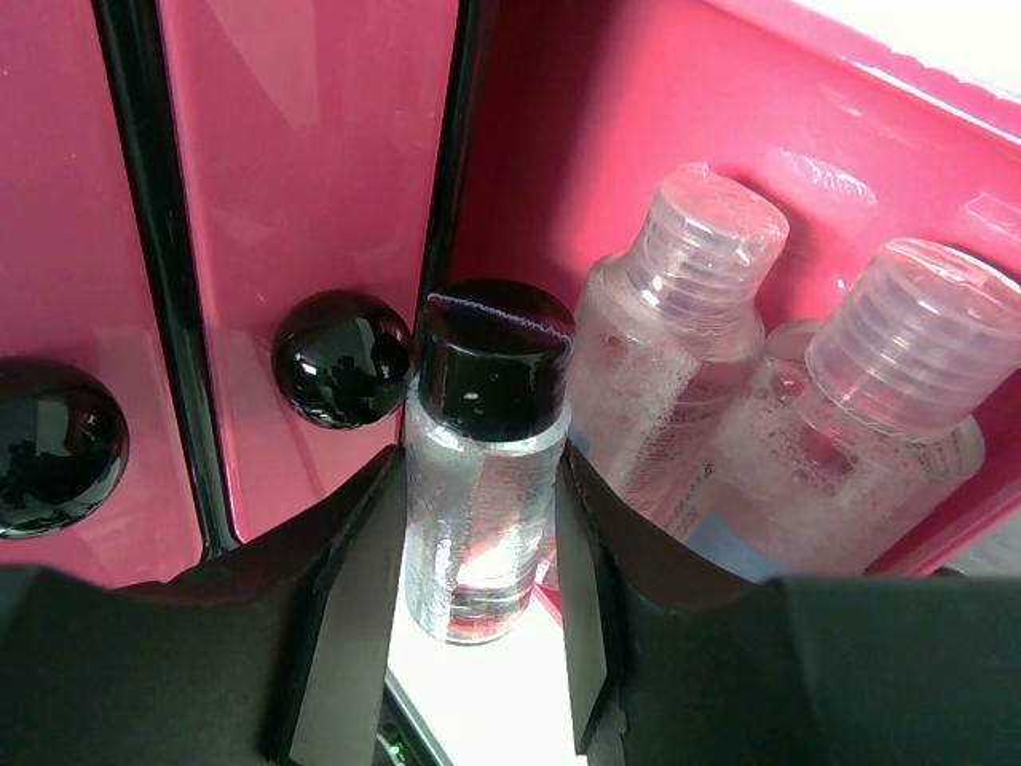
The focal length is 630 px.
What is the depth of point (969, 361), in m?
0.09
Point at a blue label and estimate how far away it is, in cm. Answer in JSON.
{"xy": [713, 541], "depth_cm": 12.2}
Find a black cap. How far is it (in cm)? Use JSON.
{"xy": [498, 334], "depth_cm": 11.1}
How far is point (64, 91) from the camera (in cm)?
8.3
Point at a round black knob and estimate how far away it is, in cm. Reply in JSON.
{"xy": [61, 423], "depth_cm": 9.9}
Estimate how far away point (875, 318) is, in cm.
9.6
